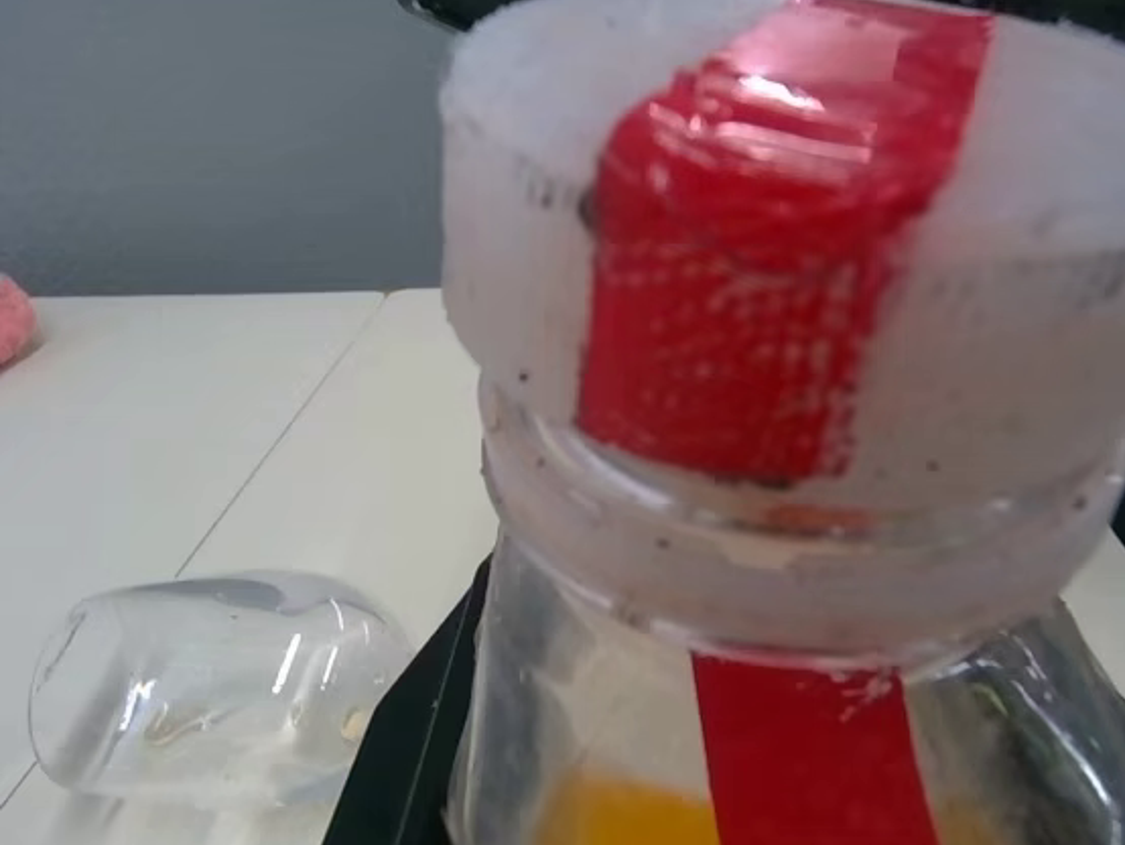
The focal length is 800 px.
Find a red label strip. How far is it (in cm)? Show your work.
Location: (764, 185)
Edge pixels: (598, 174), (900, 262)
Size in the image = √((900 - 598)² + (262 - 174)²) = 315 px
Actual size ≈ 4.5 cm
Depth = focal length · actual size / size in the image = 800 · 4.5 / 315 = 11.4 cm
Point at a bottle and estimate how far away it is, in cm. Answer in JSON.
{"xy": [827, 277], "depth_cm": 11.1}
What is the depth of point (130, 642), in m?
0.247
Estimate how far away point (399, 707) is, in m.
0.074
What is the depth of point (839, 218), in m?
0.111
